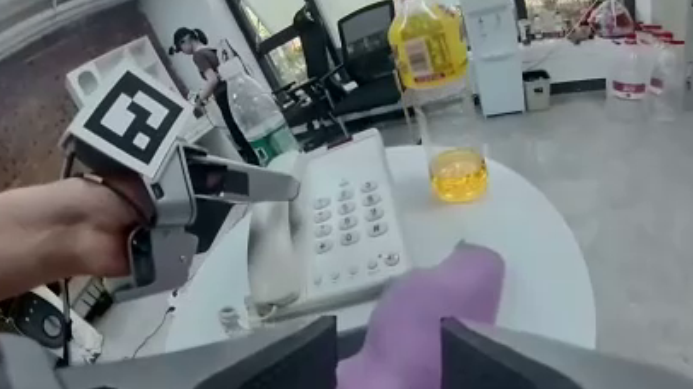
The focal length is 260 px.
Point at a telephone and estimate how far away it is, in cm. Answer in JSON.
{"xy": [328, 248], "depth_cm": 24.9}
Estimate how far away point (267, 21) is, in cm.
229.7
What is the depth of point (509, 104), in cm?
164.8
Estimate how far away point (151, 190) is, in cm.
13.2
